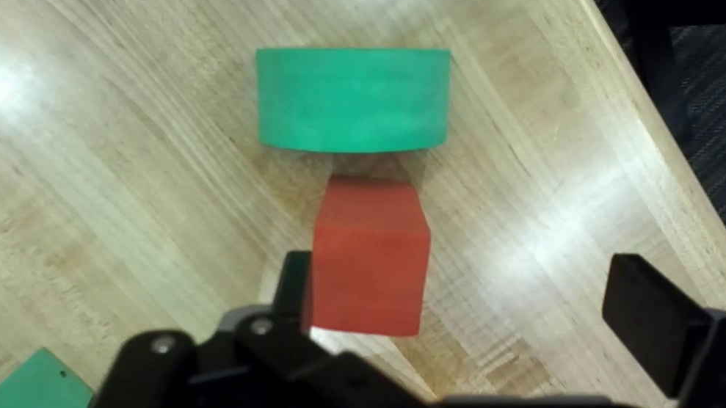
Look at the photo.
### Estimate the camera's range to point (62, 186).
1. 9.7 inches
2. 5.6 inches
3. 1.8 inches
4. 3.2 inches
1.

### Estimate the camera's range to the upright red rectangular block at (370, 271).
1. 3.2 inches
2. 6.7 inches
2.

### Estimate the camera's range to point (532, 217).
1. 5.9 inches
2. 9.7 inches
2.

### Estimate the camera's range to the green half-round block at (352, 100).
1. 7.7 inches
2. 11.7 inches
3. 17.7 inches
1.

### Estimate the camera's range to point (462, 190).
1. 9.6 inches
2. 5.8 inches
1.

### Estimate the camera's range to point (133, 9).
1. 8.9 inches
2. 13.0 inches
1.

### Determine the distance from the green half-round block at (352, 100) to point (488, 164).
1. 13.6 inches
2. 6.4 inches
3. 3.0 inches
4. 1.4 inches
3.

